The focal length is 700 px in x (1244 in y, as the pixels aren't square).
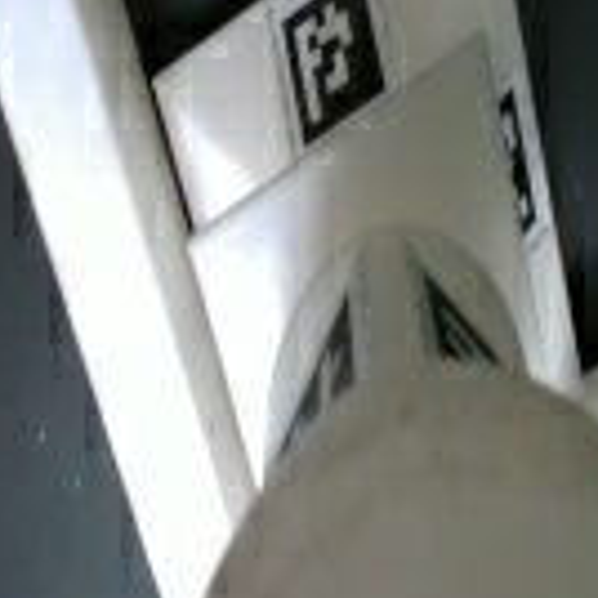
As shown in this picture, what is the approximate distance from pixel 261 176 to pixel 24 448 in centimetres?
8.5

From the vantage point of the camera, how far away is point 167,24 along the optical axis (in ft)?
0.600

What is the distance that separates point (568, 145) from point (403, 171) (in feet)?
0.257

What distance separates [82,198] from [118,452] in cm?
3.5

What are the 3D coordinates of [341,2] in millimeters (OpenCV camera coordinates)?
(10, -40, 169)

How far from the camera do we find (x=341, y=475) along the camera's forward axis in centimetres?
6.0

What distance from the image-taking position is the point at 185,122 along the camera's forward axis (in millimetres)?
177

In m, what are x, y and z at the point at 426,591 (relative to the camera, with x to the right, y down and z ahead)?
(0.010, 0.013, 0.054)

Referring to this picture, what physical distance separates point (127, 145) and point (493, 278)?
85 mm

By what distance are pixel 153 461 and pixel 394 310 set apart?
9.3 cm

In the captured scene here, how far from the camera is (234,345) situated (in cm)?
13.1

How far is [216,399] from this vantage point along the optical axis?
176 mm

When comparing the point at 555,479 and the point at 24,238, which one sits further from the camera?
the point at 24,238

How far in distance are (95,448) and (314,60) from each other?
0.294ft

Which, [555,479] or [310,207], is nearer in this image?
[555,479]

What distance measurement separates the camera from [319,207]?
0.413 feet

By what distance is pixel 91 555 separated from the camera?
211mm

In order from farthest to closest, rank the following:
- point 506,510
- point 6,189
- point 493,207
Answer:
1. point 6,189
2. point 493,207
3. point 506,510

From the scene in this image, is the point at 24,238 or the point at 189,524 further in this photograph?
the point at 24,238

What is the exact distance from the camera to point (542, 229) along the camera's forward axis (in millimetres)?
175

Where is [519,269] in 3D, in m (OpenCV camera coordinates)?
(0.040, -0.003, 0.125)

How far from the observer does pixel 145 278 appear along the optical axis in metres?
0.165

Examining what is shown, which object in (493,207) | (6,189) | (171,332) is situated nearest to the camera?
(493,207)
